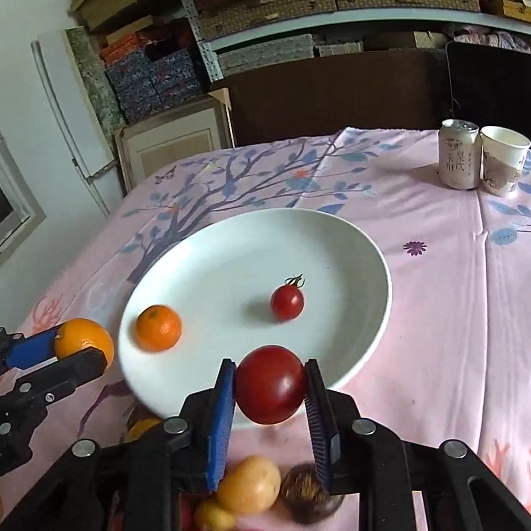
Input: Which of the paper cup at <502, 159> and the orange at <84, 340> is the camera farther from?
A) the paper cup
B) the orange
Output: A
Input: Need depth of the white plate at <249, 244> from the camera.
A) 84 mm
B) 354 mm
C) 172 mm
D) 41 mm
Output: B
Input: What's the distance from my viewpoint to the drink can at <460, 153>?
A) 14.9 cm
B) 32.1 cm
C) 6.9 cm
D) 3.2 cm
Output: B
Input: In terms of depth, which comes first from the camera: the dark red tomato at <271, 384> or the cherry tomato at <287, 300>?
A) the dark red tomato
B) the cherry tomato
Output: A
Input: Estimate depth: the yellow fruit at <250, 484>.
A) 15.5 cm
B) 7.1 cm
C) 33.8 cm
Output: A
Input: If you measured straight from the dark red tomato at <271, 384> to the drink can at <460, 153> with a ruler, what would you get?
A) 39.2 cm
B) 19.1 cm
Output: A
